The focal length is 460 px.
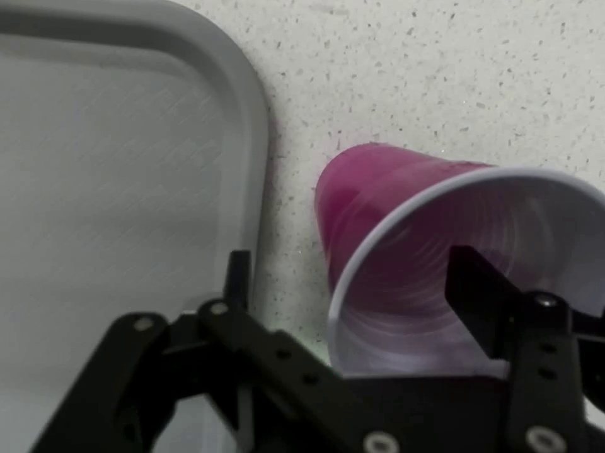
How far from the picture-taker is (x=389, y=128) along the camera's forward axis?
0.771ft

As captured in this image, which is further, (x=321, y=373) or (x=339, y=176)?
(x=339, y=176)

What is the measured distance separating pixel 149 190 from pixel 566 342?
183mm

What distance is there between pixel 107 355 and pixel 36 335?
17.9cm

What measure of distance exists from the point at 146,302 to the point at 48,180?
80mm

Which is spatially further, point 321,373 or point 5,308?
point 5,308

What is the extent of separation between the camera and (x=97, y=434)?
0.247 feet

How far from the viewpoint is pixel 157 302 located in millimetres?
244

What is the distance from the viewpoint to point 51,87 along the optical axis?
19.7 cm

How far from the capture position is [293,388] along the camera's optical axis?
82mm

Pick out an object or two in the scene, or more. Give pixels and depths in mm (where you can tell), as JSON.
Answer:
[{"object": "grey tray", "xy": [47, 189], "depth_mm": 213}, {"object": "purple cup", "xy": [370, 189]}]

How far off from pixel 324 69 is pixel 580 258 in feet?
0.43

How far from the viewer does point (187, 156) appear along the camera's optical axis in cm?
21.9

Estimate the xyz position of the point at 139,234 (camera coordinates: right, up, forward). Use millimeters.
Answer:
(-83, -4, 229)

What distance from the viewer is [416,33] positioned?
0.22 meters

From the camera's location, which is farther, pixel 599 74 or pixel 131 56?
pixel 599 74

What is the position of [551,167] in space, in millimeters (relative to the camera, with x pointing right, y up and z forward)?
(133, 32, 258)

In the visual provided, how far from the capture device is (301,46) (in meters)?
0.21
